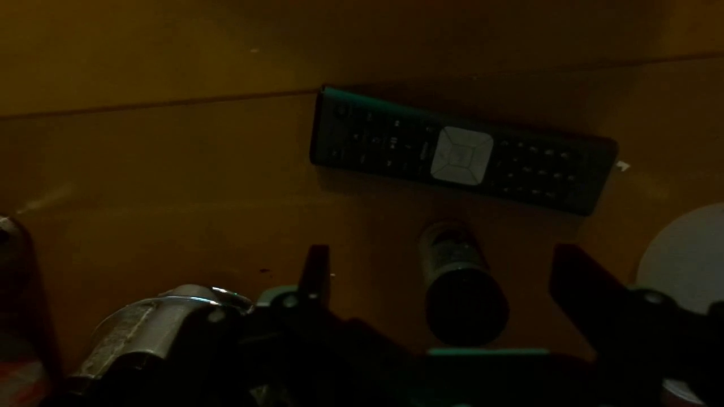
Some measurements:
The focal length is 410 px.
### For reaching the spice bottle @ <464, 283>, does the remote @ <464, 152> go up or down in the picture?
down

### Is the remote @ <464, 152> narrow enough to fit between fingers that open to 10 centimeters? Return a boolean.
True

